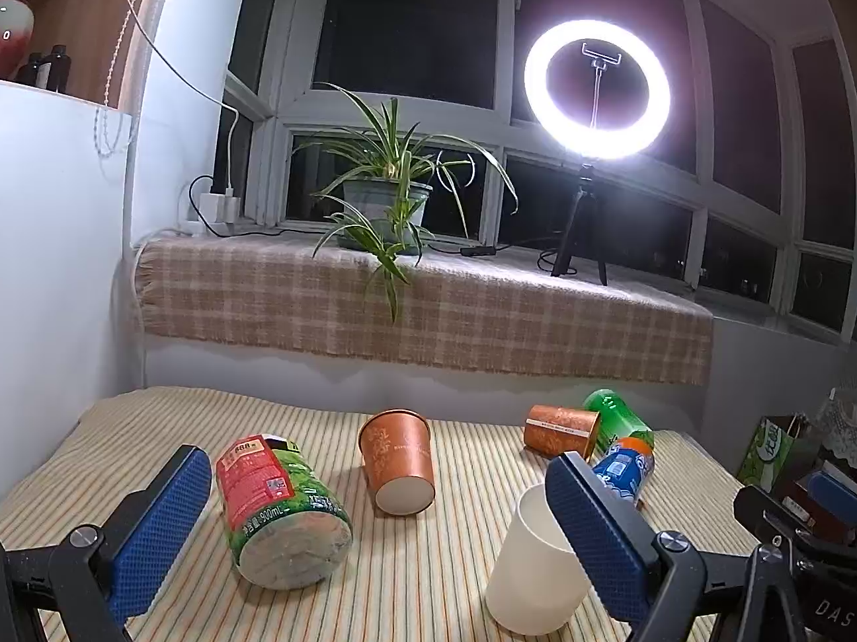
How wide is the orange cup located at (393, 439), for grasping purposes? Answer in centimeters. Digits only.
6
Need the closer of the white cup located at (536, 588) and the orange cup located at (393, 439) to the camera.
white cup
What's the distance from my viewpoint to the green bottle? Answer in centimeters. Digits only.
43
